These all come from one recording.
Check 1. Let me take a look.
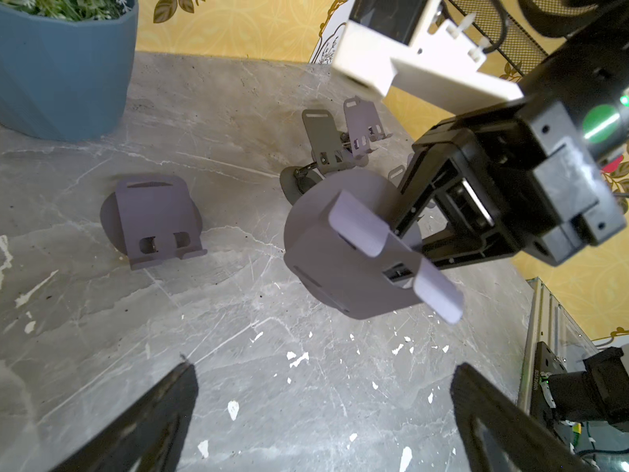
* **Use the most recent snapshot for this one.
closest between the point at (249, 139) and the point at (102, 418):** The point at (102, 418).
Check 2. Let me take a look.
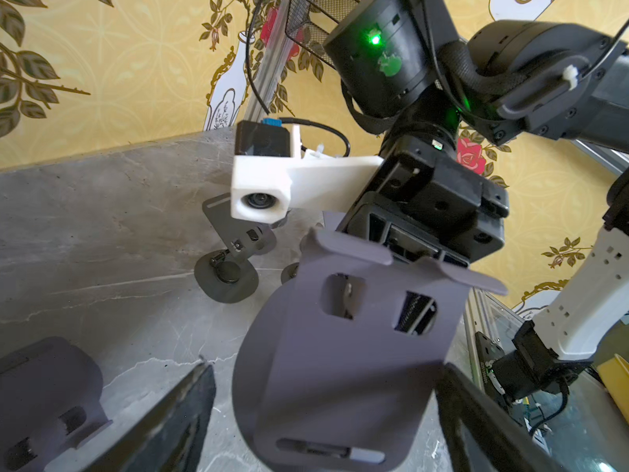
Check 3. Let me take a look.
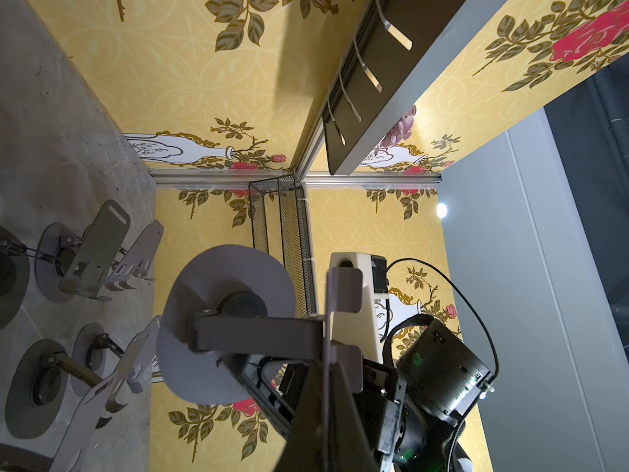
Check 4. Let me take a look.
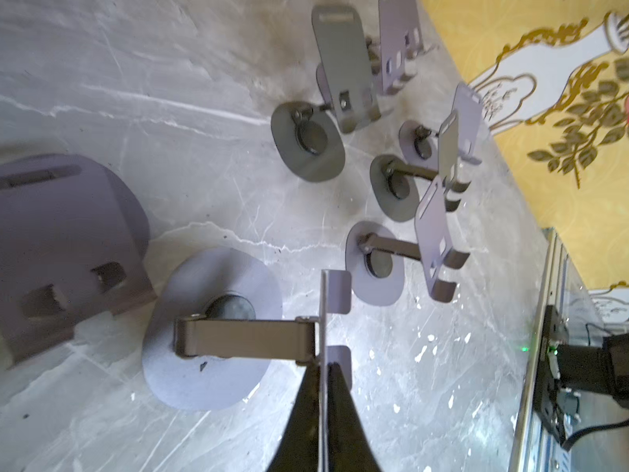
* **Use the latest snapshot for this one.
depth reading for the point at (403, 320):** 280 mm.
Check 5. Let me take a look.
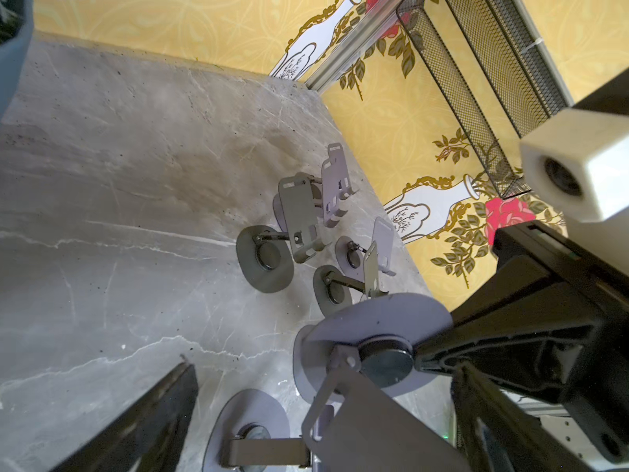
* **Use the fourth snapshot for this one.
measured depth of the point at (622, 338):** 368 mm.
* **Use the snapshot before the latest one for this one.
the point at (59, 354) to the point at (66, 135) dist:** 117 mm.
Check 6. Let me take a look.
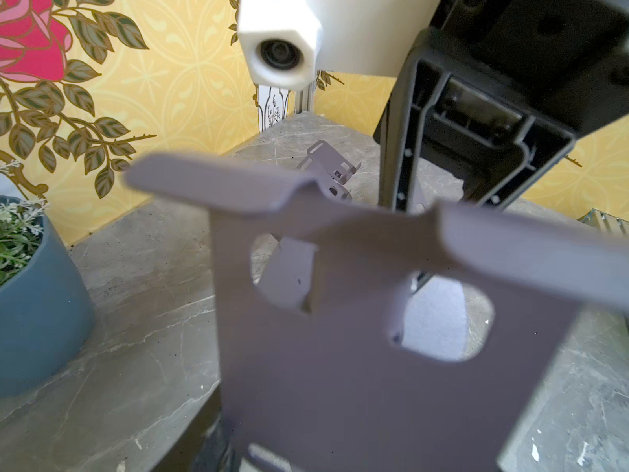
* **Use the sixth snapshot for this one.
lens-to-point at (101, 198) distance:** 389 mm.
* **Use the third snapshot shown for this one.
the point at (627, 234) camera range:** 1376 mm.
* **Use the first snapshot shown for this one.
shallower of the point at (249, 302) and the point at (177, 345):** The point at (177, 345).
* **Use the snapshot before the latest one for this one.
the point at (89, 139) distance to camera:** 234 mm.
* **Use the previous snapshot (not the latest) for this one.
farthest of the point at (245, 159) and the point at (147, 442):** The point at (245, 159).
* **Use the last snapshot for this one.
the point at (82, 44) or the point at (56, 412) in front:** The point at (56, 412).
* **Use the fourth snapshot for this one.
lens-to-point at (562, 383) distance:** 405 mm.
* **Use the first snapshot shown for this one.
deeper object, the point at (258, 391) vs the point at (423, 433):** The point at (423, 433).
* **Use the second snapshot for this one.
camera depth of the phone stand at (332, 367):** 86 mm.
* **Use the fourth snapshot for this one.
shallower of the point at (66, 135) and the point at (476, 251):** The point at (66, 135).
